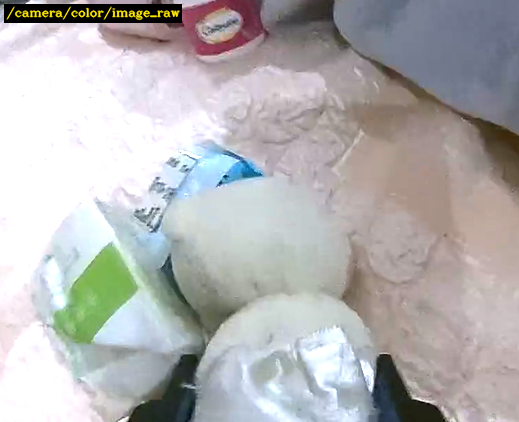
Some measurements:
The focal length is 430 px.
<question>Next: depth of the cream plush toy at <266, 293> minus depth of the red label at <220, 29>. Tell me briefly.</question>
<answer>Depth difference is -141 mm.</answer>
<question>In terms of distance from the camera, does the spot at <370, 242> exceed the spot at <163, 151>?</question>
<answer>No.</answer>
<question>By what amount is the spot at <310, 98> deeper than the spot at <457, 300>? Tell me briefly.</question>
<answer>Approximately 78 mm.</answer>
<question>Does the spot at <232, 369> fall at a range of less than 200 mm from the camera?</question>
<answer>Yes.</answer>
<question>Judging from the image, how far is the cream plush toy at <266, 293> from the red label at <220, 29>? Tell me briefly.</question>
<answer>Looks like 200 mm.</answer>
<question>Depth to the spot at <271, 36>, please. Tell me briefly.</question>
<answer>The spot at <271, 36> sits about 259 mm away.</answer>
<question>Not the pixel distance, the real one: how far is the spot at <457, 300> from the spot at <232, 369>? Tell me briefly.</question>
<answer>Just about 74 mm.</answer>
